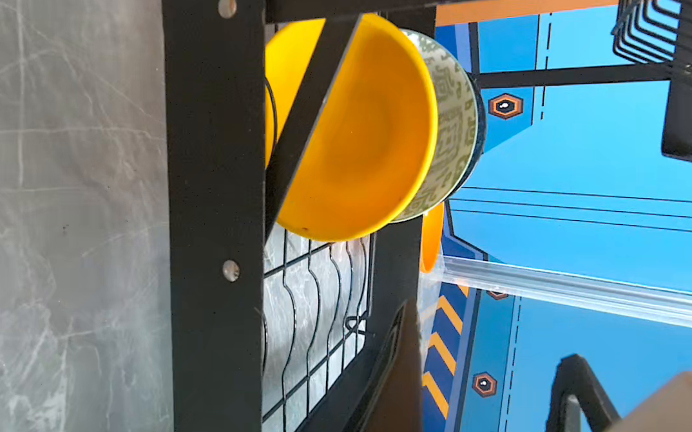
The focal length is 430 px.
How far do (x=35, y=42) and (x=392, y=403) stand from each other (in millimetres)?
179

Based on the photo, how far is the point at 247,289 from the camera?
167mm

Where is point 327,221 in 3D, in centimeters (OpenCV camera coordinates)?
(-1.2, 0.3, 24.1)

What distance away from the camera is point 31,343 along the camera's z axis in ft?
0.496

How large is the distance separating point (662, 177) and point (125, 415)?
0.751 meters

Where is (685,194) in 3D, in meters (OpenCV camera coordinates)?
(0.469, -0.029, 0.711)

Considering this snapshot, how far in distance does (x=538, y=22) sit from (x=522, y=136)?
184 millimetres

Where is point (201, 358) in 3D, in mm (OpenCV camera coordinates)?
(-63, 58, 179)

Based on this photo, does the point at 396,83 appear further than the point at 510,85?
No

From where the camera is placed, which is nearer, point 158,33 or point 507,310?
point 158,33

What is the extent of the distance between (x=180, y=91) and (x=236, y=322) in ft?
0.297

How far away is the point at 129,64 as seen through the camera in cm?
18.2

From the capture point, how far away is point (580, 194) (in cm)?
77.2

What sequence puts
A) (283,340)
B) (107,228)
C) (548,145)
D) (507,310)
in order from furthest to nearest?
(507,310) → (548,145) → (283,340) → (107,228)

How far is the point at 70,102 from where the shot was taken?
0.157 meters

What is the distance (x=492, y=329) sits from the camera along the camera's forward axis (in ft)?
3.211

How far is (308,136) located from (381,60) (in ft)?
0.292

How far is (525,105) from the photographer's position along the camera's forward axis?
0.652 m

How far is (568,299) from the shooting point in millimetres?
963

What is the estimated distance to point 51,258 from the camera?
15.6 centimetres

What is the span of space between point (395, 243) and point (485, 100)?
0.311 metres

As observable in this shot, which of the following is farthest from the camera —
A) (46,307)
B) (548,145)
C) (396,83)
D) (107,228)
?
(548,145)

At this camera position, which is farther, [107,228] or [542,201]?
[542,201]
